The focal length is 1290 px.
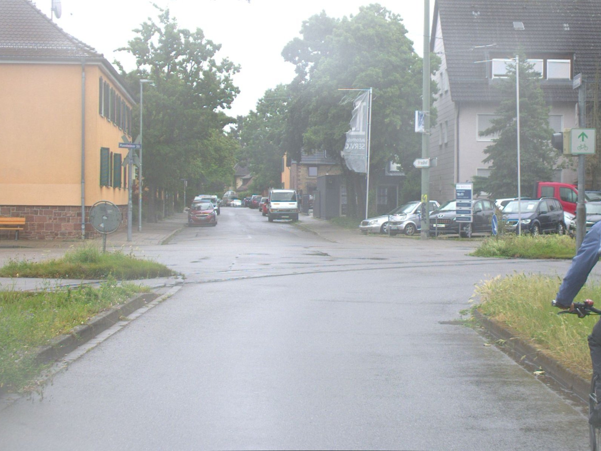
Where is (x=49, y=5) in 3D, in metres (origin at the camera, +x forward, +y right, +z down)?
(49.79, -9.68, -8.42)

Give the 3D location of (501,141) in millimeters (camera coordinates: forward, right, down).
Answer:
(68817, 10752, -4476)

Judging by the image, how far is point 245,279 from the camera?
24.3 meters

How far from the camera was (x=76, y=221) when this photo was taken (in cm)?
4830

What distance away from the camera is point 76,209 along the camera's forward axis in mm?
48282

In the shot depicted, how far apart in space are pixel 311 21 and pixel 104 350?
196ft

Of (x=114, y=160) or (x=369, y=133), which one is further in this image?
(x=369, y=133)

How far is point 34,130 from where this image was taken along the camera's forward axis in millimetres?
48054

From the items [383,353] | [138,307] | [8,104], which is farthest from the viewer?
[8,104]

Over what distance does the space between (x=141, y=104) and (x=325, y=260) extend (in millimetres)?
35203

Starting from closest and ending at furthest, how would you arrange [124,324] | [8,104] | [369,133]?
[124,324]
[8,104]
[369,133]

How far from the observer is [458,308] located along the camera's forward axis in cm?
1972

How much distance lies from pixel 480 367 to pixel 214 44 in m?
60.6

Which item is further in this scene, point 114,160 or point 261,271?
point 114,160

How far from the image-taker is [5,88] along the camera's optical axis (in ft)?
157

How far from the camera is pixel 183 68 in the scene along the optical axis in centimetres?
7470

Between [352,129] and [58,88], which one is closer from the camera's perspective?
[58,88]

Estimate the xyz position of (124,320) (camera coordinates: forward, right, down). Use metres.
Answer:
(15.53, -2.12, 1.14)

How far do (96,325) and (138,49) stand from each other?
208 feet

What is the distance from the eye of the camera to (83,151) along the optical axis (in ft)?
158

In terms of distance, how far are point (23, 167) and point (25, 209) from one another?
1.57 metres

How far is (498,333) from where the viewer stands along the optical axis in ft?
51.8

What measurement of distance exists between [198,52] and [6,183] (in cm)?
2640
